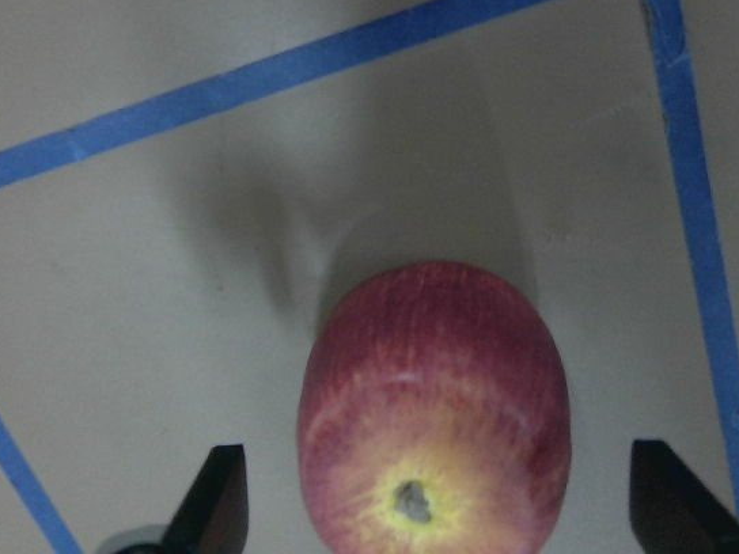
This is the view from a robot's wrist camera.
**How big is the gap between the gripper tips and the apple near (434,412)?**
0.030 m

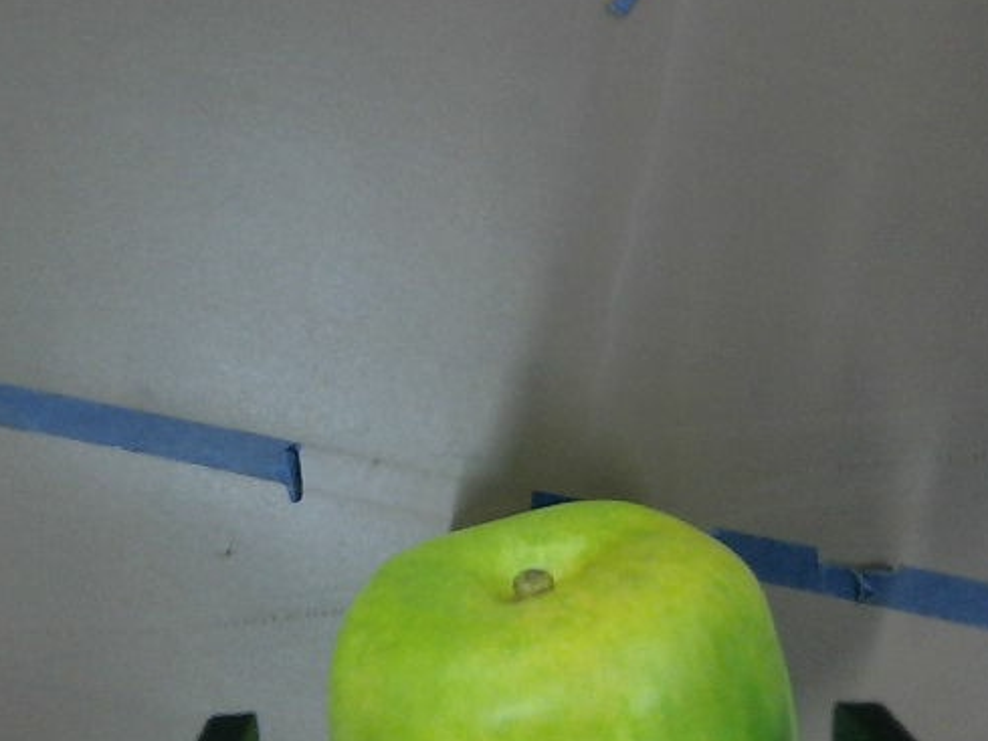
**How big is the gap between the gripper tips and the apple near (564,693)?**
0.031 m

